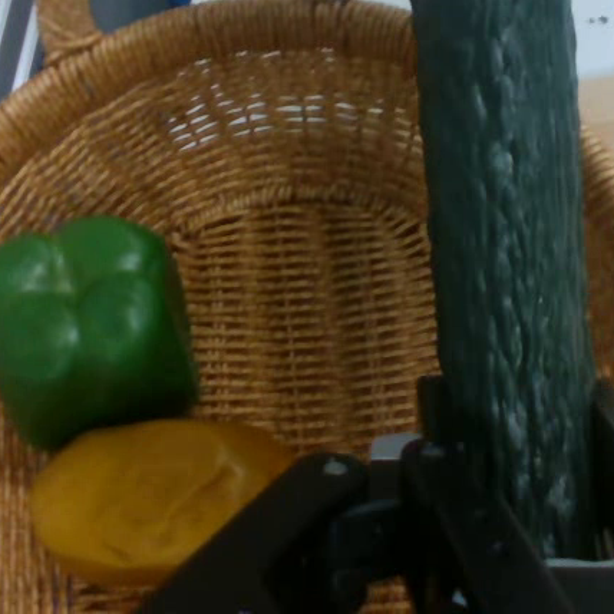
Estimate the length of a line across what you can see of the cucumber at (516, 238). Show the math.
Actual size ≈ 2.8 cm
Opposite edges: (432, 245), (582, 234)
Size in the image = √((582 - 432)² + (245 - 234)²) = 150 px
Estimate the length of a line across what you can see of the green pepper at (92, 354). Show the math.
Actual size ≈ 6.6 cm
Opposite edges: (59, 228), (112, 425)
Size in the image = √((112 - 59)² + (425 - 228)²) = 204 px
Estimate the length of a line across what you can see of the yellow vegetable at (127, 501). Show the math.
Actual size ≈ 6.3 cm
Opposite edges: (60, 563), (216, 421)
Size in the image = √((216 - 60)² + (563 - 421)²) = 211 px
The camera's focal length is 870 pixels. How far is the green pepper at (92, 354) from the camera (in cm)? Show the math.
Distance from the camera = focal length · actual size / size in the image = 870 · 6.6 / 204 = 28.1 cm
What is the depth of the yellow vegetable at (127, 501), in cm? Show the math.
Distance from the camera = focal length · actual size / size in the image = 870 · 6.3 / 211 = 26.0 cm
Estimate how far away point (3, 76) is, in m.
0.449
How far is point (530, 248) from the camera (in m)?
0.147
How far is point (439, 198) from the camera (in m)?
0.151
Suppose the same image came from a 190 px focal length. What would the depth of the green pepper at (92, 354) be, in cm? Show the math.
Distance from the camera = focal length · actual size / size in the image = 190 · 6.6 / 204 = 6.1 cm
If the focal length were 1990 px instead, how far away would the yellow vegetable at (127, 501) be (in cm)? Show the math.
Distance from the camera = focal length · actual size / size in the image = 1990 · 6.3 / 211 = 59.4 cm
